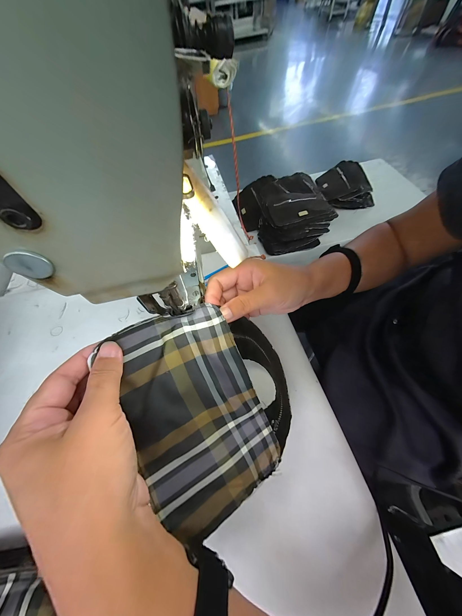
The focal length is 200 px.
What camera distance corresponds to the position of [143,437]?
18.1 centimetres

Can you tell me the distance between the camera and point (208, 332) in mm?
196

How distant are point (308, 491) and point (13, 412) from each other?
0.457 metres

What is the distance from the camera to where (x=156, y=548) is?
0.116 m

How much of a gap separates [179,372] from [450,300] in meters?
0.470

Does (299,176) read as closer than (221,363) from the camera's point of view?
No

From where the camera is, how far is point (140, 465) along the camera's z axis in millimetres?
182

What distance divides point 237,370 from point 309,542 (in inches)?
8.30

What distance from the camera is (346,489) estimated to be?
0.236 metres

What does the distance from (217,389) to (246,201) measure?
822 mm

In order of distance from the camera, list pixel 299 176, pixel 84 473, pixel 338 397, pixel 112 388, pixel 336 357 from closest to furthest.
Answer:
pixel 84 473 → pixel 112 388 → pixel 338 397 → pixel 336 357 → pixel 299 176

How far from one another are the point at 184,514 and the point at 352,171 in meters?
1.096

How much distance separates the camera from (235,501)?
191mm

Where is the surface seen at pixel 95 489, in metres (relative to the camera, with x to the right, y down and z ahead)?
(-0.072, 0.096, 0.108)

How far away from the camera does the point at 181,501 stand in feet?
0.587

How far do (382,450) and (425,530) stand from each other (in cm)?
32.7

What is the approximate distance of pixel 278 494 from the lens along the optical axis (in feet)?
0.779

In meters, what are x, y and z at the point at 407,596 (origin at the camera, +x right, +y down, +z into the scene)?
(0.175, 0.288, 0.202)

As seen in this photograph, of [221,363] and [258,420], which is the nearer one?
[221,363]

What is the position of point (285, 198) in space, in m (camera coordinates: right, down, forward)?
(0.190, -0.384, 0.713)

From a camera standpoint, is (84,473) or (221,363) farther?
(221,363)

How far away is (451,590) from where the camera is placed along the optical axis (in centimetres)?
37.2

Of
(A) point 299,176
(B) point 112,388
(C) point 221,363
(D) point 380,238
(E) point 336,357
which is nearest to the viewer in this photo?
(B) point 112,388
